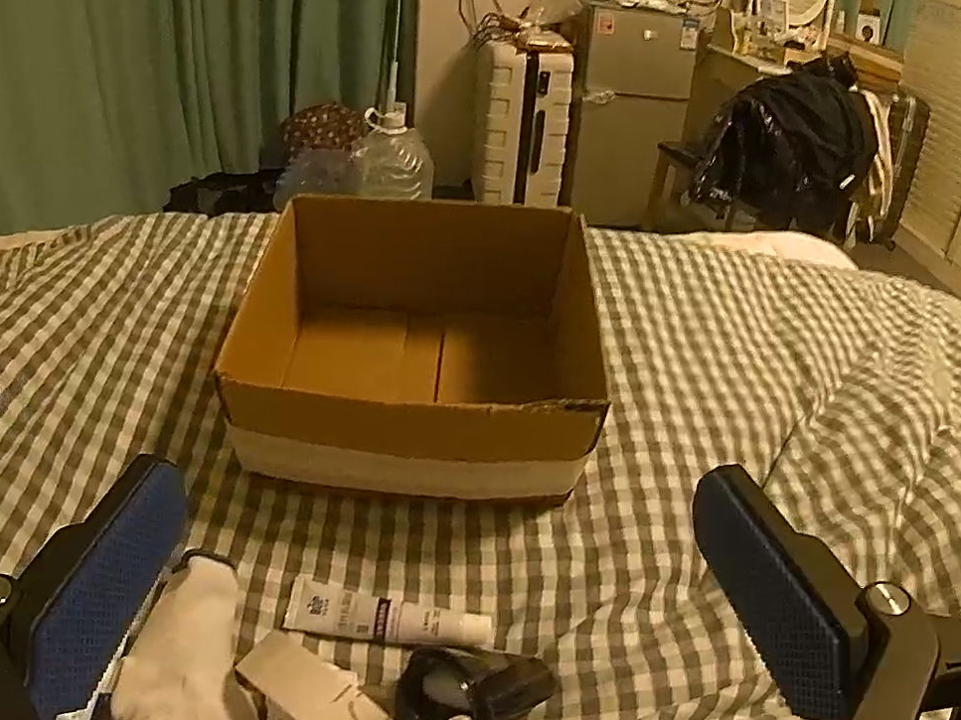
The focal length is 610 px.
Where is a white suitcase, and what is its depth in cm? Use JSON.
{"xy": [522, 87], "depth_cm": 179.9}
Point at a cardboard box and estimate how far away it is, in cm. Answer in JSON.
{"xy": [405, 348], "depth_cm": 47.1}
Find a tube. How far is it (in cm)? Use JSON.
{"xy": [318, 608], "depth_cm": 30.1}
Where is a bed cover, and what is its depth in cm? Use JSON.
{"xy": [886, 410], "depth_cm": 39.2}
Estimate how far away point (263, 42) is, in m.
2.127
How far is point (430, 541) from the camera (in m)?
0.352
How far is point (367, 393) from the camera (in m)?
0.435
